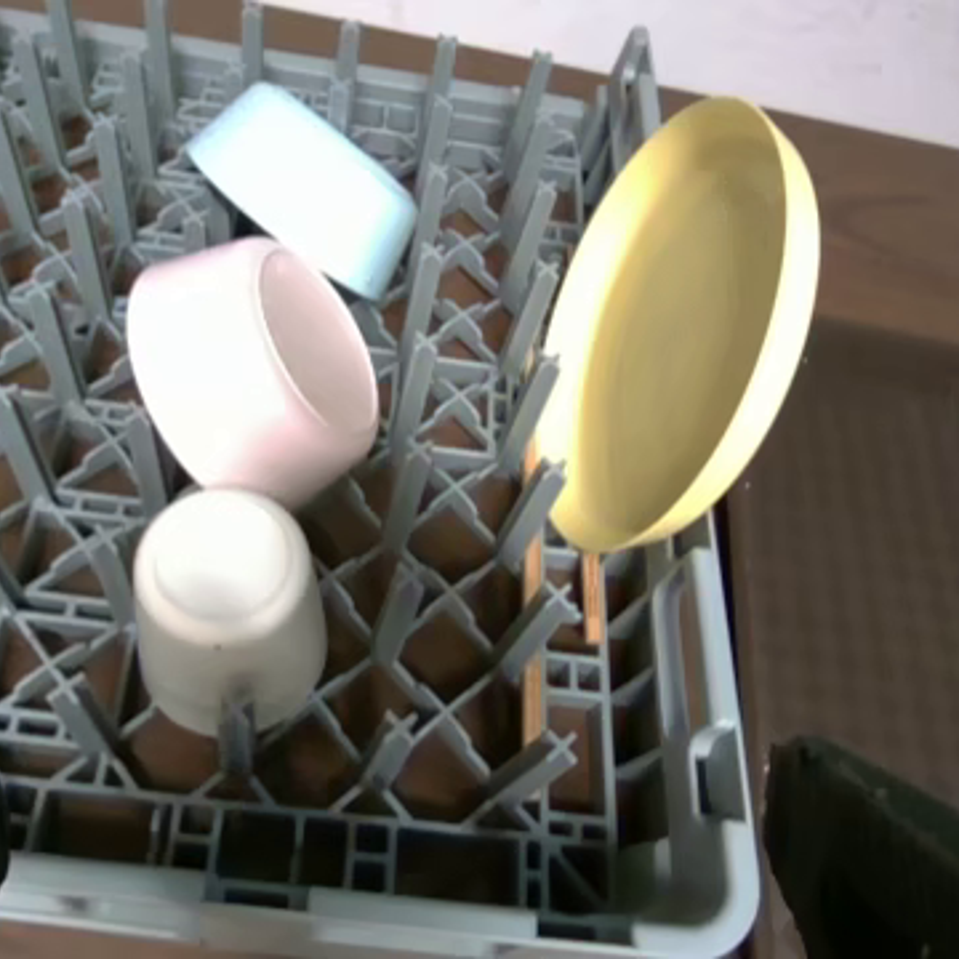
how far sideways is the yellow plate at pixel 685,294 from the tool tip 13.1 centimetres to the right
How far in front of the tool tip does the small white cup at pixel 225,584 sit along the tool axis, ignoring sideways offset? Approx. 16.5 centimetres
Can you tell how far the yellow plate at pixel 685,294 is from the camera? Approx. 36.6 centimetres
What's the lateral misalignment of the small white cup at pixel 225,584 relative to the jaws? 4.8 centimetres to the left
